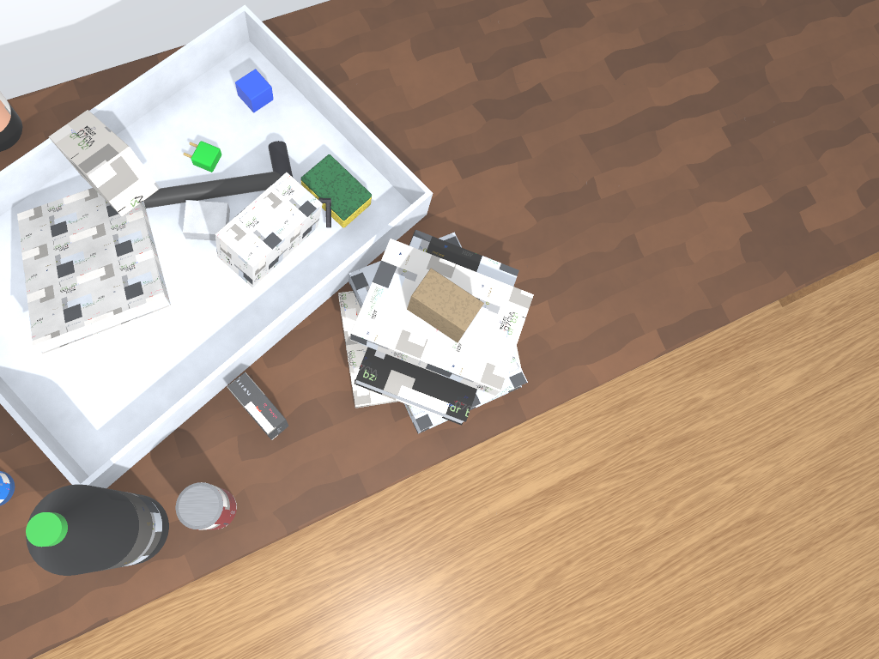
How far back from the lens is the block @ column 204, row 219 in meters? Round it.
1.05
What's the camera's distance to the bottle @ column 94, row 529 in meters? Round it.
0.71
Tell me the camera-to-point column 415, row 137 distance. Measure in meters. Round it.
1.16
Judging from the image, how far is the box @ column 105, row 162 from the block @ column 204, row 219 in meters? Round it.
0.16
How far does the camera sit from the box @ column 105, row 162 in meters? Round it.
0.93
